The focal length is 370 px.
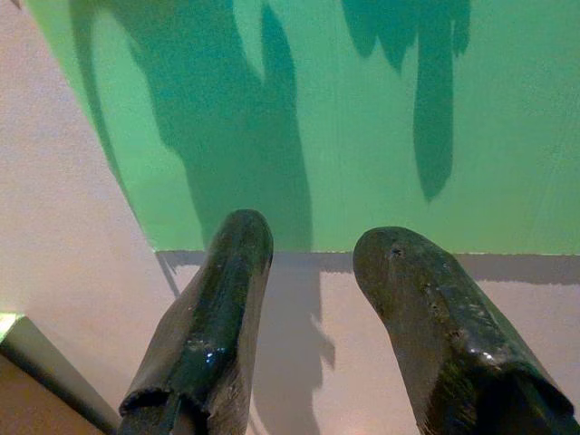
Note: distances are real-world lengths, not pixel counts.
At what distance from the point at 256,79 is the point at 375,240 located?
139mm

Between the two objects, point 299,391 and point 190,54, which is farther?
point 299,391

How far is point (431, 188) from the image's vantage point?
21.9 centimetres

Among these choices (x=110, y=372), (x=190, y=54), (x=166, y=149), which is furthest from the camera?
(x=110, y=372)

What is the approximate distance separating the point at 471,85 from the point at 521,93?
0.02 m

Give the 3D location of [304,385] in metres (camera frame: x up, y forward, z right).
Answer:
(-0.200, 0.424, 0.017)

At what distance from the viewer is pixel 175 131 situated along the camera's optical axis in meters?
0.23

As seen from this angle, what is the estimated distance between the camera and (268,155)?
22.5cm

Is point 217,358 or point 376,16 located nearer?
point 217,358

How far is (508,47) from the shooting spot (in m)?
0.17

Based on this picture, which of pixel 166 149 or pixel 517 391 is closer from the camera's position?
pixel 517 391

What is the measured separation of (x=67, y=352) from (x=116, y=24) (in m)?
0.46

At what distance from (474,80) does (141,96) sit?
18.2 cm

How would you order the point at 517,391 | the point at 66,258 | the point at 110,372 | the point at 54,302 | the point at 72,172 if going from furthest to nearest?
the point at 110,372 > the point at 54,302 > the point at 66,258 > the point at 72,172 > the point at 517,391

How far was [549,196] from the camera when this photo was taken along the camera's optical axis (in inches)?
8.27

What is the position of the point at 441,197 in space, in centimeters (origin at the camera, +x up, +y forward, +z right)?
(1.0, 22.2, 9.2)

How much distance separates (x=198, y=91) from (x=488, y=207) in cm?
18.5

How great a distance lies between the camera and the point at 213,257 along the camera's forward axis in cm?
7.3

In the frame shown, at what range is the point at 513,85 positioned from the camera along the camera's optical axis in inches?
7.03

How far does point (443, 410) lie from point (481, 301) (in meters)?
0.02

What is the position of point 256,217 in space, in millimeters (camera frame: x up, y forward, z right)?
(-1, 94, -9)

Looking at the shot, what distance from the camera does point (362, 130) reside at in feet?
0.67

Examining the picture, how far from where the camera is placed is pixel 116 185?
0.28 meters
